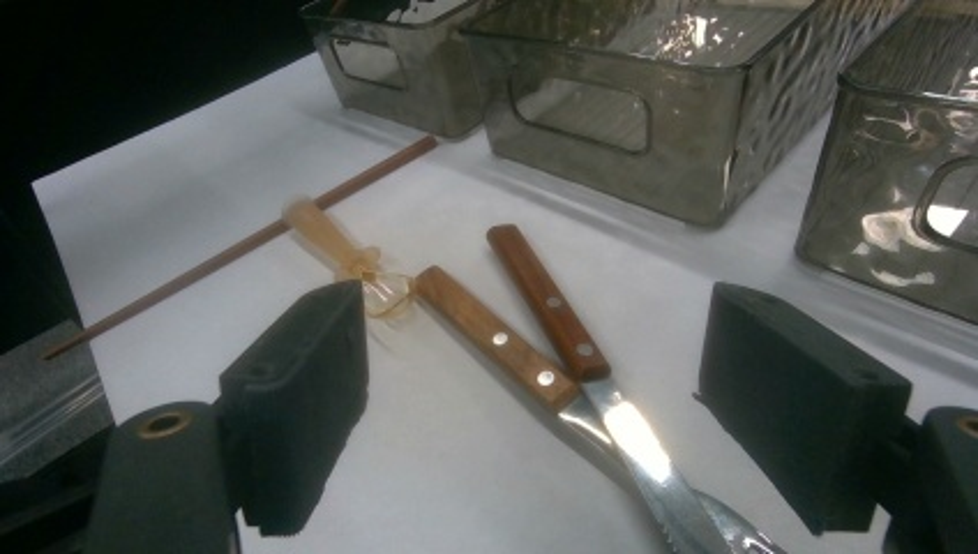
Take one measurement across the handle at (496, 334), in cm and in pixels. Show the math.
Real size ~ 1.5 cm
Opposite edges: (482, 352), (506, 324)
Size in the image = sqrt((506 - 482)**2 + (352 - 324)**2) = 37 px
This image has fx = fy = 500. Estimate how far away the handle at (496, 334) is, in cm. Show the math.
Distance from the camera = focal length * real size / size in the image = 500 * 1.5 / 37 = 20.3 cm
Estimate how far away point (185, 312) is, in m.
0.267
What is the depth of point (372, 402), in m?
0.202
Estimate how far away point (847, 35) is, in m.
0.243
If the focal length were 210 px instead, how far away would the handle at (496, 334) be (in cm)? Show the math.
Distance from the camera = focal length * real size / size in the image = 210 * 1.5 / 37 = 8.5 cm
